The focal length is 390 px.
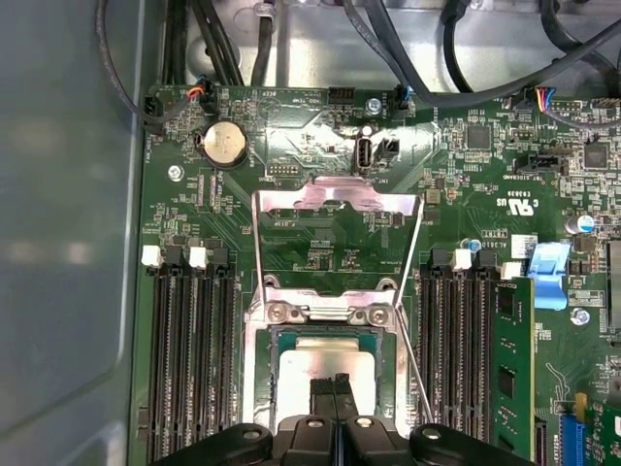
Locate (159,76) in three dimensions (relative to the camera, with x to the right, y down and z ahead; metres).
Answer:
(-0.077, -0.083, 0.198)

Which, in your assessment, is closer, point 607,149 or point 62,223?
point 62,223

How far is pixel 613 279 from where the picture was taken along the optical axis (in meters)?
0.180

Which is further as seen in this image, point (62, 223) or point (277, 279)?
point (277, 279)

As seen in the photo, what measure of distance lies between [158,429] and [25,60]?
15.4 centimetres

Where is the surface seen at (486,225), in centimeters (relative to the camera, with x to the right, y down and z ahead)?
(8.6, -0.5, 18.4)

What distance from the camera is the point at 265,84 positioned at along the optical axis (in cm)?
20.3

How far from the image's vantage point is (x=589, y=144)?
0.186m

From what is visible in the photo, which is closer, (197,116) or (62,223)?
(62,223)

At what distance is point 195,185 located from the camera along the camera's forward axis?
184 mm

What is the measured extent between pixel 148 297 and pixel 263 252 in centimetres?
5.7

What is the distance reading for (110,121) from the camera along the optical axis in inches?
6.25

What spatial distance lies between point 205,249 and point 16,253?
68 millimetres

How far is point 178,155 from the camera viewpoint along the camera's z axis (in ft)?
0.607

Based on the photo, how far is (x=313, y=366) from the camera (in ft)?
0.563

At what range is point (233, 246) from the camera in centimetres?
18.3

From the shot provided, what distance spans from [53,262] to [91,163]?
42 mm
